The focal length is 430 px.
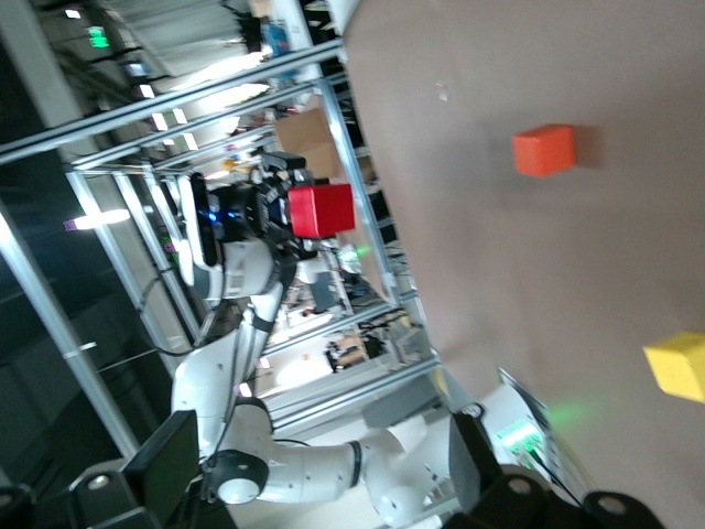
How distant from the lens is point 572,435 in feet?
2.559

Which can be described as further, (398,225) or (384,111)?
(398,225)

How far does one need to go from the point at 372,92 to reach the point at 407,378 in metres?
1.066

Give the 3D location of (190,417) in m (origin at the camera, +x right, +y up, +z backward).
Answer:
(-0.057, -0.052, -0.145)

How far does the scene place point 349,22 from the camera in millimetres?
1170

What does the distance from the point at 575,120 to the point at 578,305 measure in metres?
0.269

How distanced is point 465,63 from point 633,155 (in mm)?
341

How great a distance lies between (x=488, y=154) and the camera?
710mm

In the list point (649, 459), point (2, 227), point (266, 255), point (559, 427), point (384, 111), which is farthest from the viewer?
point (2, 227)

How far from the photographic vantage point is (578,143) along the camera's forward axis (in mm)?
497

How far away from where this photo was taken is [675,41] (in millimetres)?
350

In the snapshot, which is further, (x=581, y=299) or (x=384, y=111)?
(x=384, y=111)

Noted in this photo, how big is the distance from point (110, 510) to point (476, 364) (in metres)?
1.185

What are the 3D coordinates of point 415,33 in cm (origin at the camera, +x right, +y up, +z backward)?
(11.5, 44.2, -80.4)

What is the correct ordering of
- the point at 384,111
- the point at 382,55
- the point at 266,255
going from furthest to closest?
the point at 384,111, the point at 382,55, the point at 266,255

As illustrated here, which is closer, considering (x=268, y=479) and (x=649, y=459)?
(x=649, y=459)

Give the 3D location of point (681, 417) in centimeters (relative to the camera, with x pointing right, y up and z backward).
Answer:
(38.4, -17.8, -49.8)

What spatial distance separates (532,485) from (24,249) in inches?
63.69

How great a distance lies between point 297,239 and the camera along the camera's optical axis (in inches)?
20.18

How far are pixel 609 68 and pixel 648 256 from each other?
0.657ft

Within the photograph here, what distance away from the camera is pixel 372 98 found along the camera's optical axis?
1222 millimetres

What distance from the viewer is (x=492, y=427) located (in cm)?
90.6

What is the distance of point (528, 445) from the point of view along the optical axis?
899 mm
